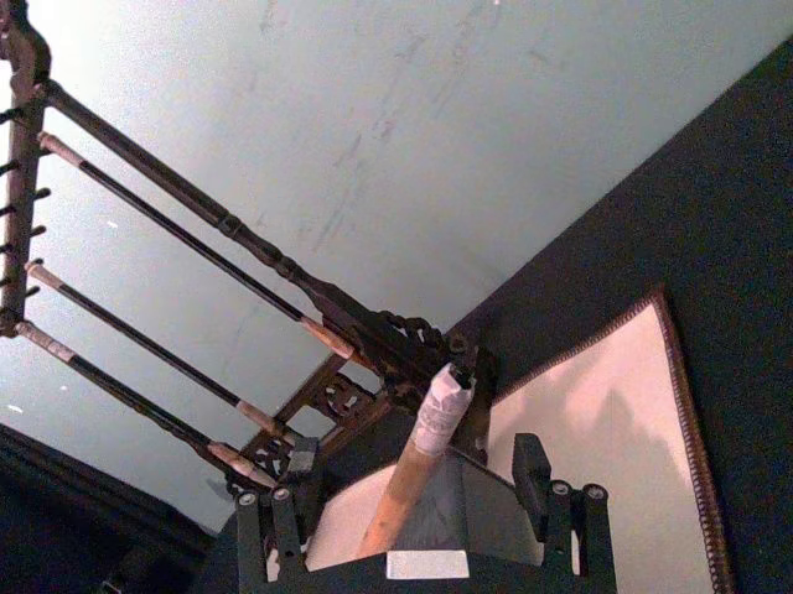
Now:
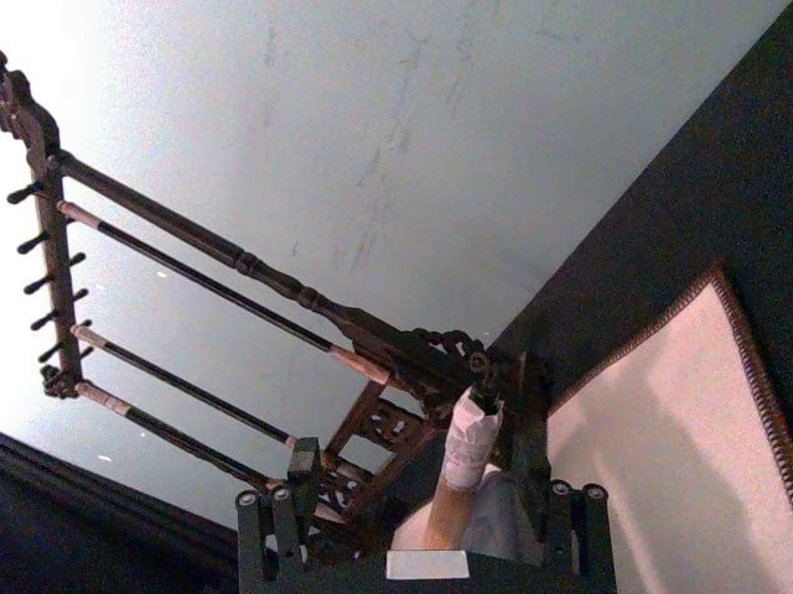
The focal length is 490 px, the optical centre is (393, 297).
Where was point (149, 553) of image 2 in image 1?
[56, 511]
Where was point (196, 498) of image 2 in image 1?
[115, 458]
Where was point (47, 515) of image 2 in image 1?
out of view
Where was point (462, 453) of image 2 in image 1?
[435, 421]
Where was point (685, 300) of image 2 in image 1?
[629, 315]
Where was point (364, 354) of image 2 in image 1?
[333, 328]
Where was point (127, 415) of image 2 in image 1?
[69, 362]
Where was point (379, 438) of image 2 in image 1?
[330, 411]
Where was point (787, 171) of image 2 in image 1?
[724, 217]
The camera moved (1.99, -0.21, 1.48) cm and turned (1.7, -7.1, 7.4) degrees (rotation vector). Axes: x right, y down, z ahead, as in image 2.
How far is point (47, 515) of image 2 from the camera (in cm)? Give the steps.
Same point in image 1: out of view, so can't triangulate
Depth by eye ≈ 98.1 cm
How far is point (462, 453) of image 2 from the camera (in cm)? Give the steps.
Same point in image 1: (435, 421)
Lens distortion: small
Without the rotation = (435, 421) rotated by (-1.7, 7.1, -7.4) degrees = (515, 429)
Disparity in x = 515 − 462 = 53 px
Pixels from centre = 515 − 393 = 122 px
Depth = (focal length × move right − pixels from centre × move ahead) ÷ disparity = (490 × 1.99 − 122 × 1.48) ÷ 53 = (975.1 − 180.56) ÷ 53 = 794.54 ÷ 53 = 15.0 cm
